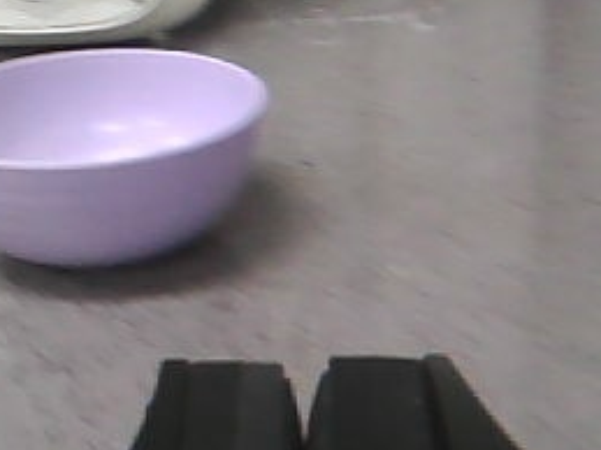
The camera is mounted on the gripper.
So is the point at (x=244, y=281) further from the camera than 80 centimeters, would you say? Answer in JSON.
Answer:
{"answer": false}
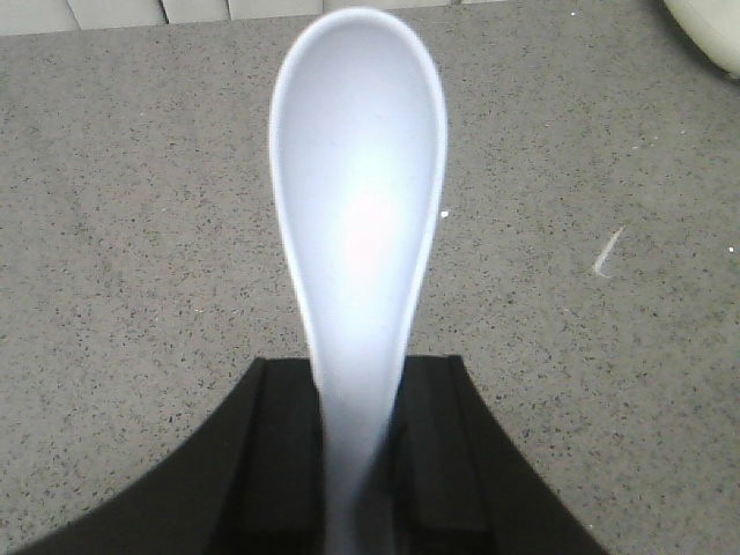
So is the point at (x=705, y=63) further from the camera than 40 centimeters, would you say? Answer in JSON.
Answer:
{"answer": true}
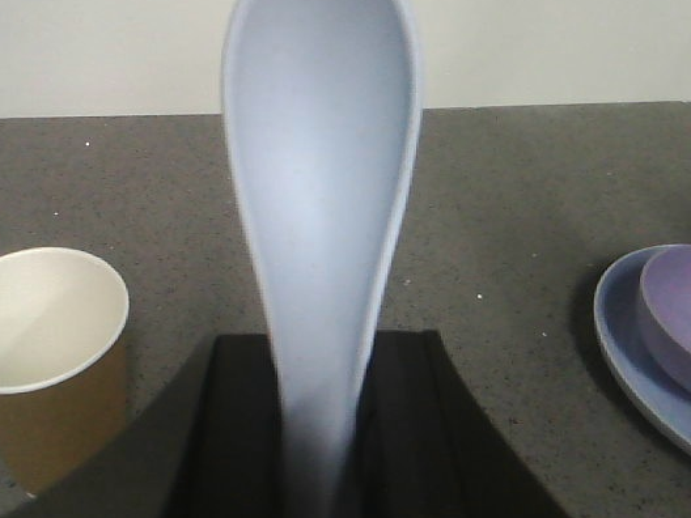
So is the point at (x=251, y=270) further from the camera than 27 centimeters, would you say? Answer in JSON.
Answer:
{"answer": true}
